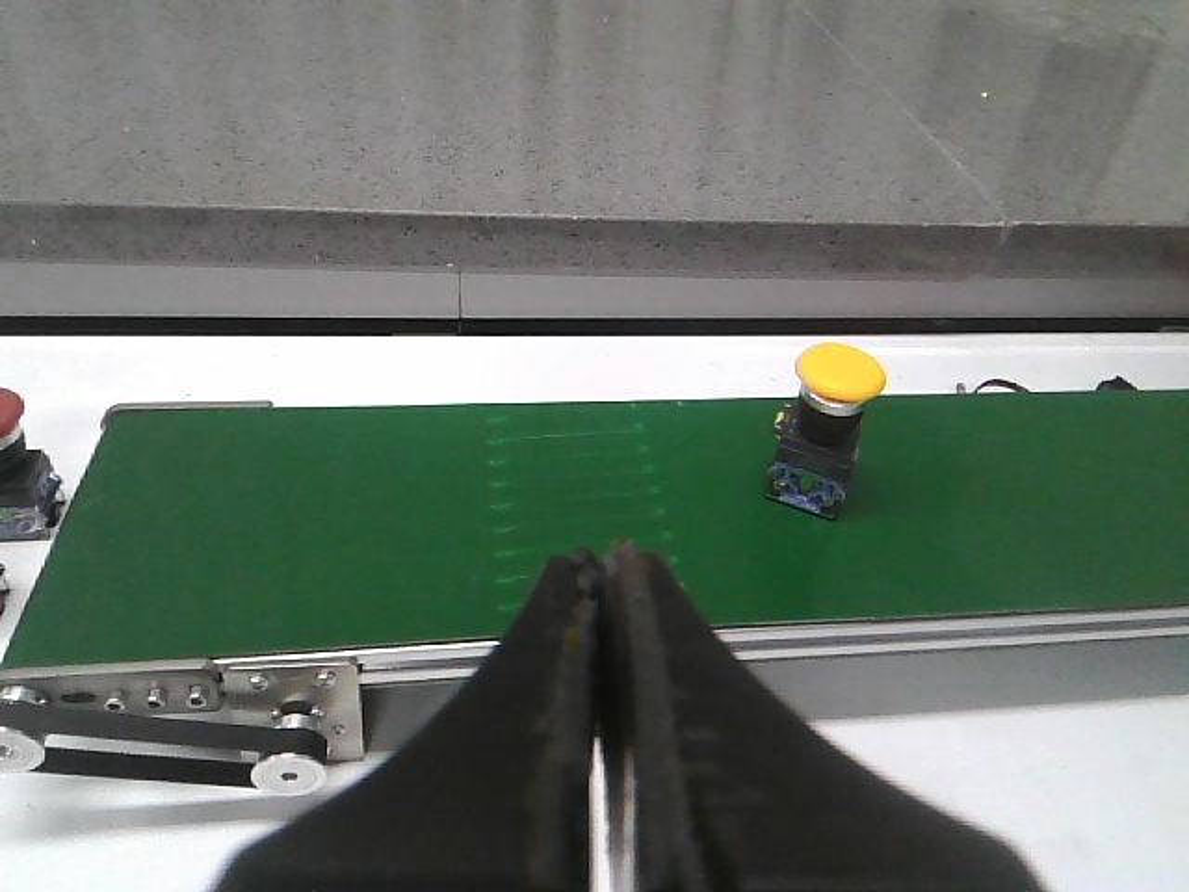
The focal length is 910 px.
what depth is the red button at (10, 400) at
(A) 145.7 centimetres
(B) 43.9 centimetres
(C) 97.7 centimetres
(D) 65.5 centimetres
B
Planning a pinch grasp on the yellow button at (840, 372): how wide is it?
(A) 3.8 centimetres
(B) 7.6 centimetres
A
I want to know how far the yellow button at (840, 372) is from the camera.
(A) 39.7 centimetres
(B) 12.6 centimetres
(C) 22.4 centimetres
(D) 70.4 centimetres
A
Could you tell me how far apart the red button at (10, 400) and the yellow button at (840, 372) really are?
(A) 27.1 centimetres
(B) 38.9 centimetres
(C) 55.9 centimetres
B
